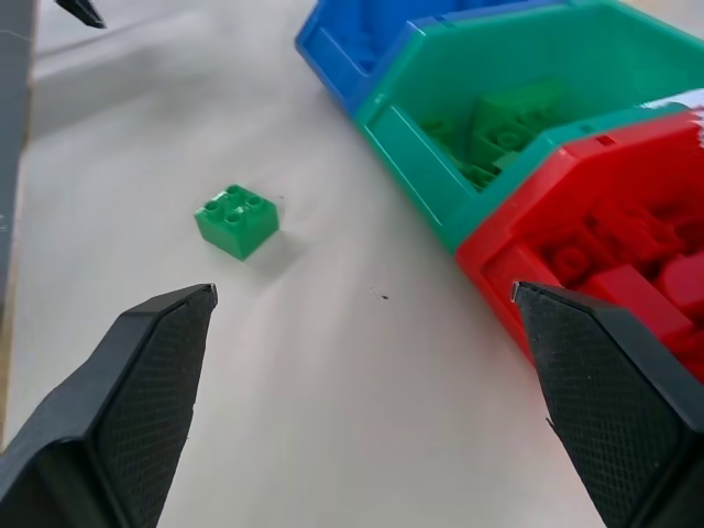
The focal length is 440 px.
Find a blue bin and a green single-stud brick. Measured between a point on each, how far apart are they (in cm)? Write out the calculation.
Blue bin: pixel (358, 43), depth ≈ 34.6 cm
Green single-stud brick: pixel (235, 220), depth ≈ 23.3 cm
Difference in the image plane ≈ 16.8 cm
Depth difference = 34.6 − 23.3 = 11.3 cm
Total distance = √(difference in the image plane² + depth difference²) = √(16.8² + 11.3²) = 20.2 cm
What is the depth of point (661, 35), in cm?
25.2
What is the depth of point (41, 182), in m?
0.288
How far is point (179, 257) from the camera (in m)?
0.248
